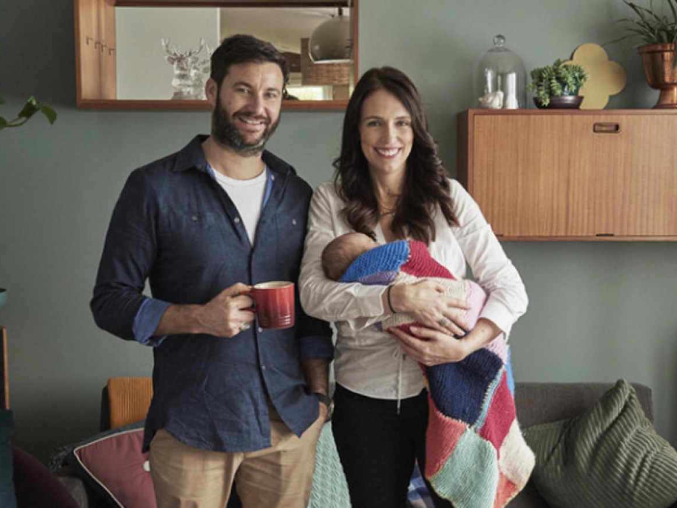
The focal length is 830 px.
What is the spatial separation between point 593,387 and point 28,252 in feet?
7.18

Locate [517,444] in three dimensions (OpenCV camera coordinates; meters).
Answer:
(0.42, 0.44, 1.93)

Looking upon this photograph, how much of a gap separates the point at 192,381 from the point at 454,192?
75 centimetres

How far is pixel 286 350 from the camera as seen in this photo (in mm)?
1939

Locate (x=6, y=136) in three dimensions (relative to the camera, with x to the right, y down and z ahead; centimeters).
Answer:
(-127, -45, 318)

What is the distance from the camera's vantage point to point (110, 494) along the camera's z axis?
8.64 feet

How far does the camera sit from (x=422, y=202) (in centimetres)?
195

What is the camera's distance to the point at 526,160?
3020mm

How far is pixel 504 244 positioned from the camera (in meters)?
3.33

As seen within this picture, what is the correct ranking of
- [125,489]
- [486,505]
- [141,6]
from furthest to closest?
[141,6]
[125,489]
[486,505]

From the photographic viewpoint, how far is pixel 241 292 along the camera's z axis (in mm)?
1711

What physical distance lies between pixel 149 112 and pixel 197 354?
1.63 m

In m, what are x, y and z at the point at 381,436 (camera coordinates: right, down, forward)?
(0.10, 0.42, 1.90)

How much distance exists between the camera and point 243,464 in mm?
1947

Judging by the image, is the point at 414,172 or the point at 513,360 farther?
the point at 513,360

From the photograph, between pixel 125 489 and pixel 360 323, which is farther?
pixel 125 489

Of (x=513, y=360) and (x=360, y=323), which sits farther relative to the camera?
(x=513, y=360)

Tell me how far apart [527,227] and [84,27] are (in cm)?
174

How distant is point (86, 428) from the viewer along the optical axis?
332 cm

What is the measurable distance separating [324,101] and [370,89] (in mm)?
1059

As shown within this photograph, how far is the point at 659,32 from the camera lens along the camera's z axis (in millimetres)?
3107

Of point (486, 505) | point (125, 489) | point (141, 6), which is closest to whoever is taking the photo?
point (486, 505)

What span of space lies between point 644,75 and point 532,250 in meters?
0.81
